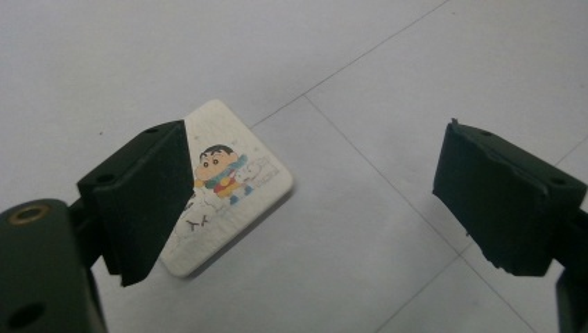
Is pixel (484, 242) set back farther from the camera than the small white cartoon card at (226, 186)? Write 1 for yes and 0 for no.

0

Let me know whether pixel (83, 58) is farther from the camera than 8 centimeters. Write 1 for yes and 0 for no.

1

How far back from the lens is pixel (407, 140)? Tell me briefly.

Around 12.9 centimeters.

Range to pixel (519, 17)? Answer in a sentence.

Pixel (519, 17) sits about 15.4 centimeters away.

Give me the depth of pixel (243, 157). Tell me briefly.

About 12.4 centimeters from the camera.

